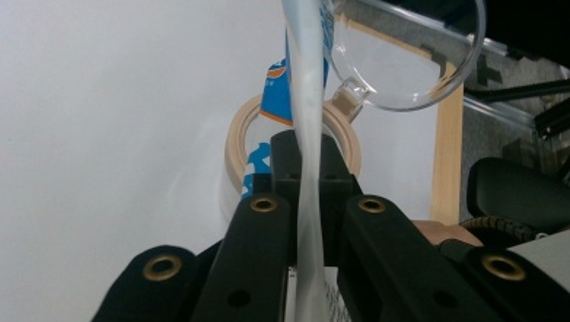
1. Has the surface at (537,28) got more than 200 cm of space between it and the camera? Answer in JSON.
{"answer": false}
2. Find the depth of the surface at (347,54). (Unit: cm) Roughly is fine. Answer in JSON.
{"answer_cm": 19}
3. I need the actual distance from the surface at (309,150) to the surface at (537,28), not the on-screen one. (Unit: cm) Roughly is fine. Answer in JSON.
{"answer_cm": 142}
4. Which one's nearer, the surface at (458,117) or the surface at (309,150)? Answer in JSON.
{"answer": "surface at (309,150)"}
